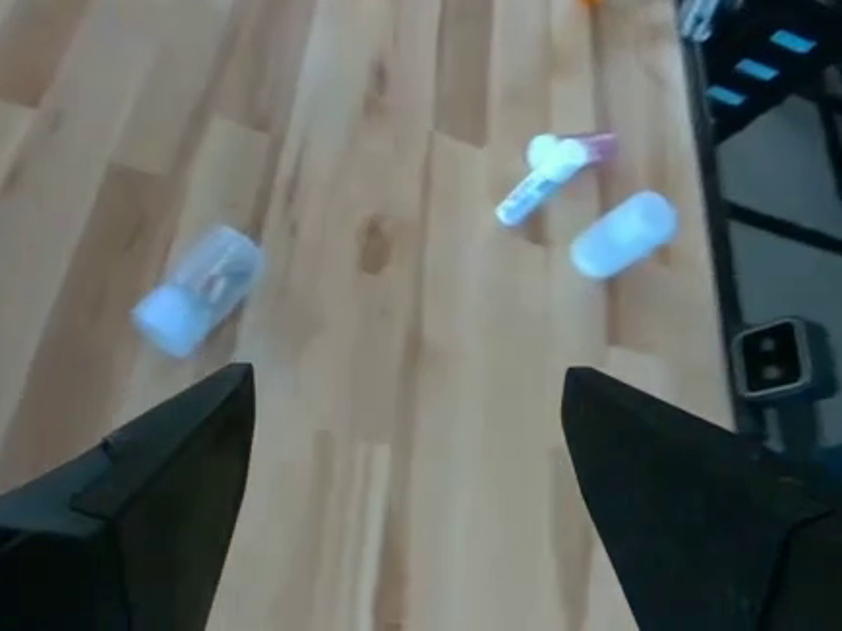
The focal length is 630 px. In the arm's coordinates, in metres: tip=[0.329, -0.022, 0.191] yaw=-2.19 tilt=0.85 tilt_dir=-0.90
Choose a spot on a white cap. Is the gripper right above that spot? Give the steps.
White cap: pixel (169, 314)
Where the gripper would land: (250, 522)
Error right in the image: about -0.048 m
Error up in the image: about 0.085 m
Image right, in the arm's axes = (cos(yaw), sin(yaw)) = (cos(-2.19), sin(-2.19)) = (-0.580, -0.814)
Image up, in the arm's axes = (-sin(yaw), cos(yaw)) = (0.814, -0.580)
Move = error right * image right + error up * image up = -0.048 * (-0.580, -0.814) + 0.085 * (0.814, -0.580) = (0.097, -0.010) m
Target = tip + move = (0.329, -0.022) + (0.097, -0.010) = (0.426, -0.032) m
Distance to move = sqrt(0.097^2 + (-0.010)^2) = 0.098 m
Lined up (within 0.02 m)? 0.098 >= 0.02, so no
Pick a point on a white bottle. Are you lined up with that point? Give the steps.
White bottle: pixel (620, 240)
Where the gripper would land: (250, 522)
Error right in the image: about 0.201 m
Error up in the image: about 0.161 m
Image right, in the arm's axes = (cos(yaw), sin(yaw)) = (cos(-2.19), sin(-2.19)) = (-0.580, -0.814)
Image up, in the arm's axes = (-sin(yaw), cos(yaw)) = (0.814, -0.580)
Move = error right * image right + error up * image up = 0.201 * (-0.580, -0.814) + 0.161 * (0.814, -0.580) = (0.014, -0.257) m
Target = tip + move = (0.329, -0.022) + (0.014, -0.257) = (0.343, -0.279) m
Distance to move = sqrt(0.014^2 + (-0.257)^2) = 0.257 m
Lined up (within 0.02 m)? 0.257 >= 0.02, so no
